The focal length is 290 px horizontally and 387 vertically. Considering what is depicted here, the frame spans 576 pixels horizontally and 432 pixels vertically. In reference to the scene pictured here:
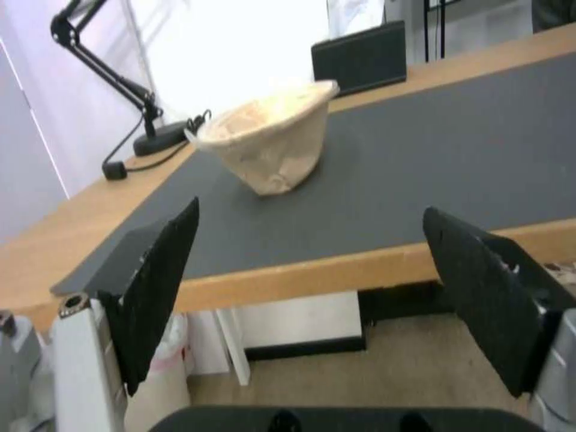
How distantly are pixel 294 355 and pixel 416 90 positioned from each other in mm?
923

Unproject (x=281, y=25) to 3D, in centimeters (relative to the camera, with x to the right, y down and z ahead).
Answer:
(-1.5, -38.3, 77.4)

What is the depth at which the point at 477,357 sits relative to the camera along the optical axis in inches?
39.79

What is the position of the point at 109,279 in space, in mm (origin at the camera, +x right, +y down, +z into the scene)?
(-50, 13, 82)

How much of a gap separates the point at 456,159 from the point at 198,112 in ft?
2.481

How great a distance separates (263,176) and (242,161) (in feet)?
0.093

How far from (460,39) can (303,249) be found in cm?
292.3

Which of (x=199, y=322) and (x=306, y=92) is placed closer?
(x=306, y=92)

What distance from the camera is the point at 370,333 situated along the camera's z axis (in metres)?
1.197

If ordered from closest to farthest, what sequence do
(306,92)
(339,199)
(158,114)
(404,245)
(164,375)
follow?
(404,245), (339,199), (306,92), (158,114), (164,375)

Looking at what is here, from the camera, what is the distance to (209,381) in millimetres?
1219

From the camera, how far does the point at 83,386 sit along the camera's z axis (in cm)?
6.1

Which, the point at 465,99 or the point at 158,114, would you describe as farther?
the point at 158,114

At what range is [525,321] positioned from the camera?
0.243 ft

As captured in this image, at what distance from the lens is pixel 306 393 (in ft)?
3.512

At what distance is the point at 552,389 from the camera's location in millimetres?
70

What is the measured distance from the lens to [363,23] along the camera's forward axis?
25.71 inches

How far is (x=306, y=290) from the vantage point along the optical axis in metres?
0.238

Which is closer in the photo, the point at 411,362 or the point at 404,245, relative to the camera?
the point at 404,245

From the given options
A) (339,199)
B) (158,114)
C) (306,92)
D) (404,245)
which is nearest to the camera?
(404,245)

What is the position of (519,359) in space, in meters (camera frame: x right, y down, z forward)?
(0.062, 0.028, 0.077)

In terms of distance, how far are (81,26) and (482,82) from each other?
2.696 feet

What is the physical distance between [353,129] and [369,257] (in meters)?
0.265
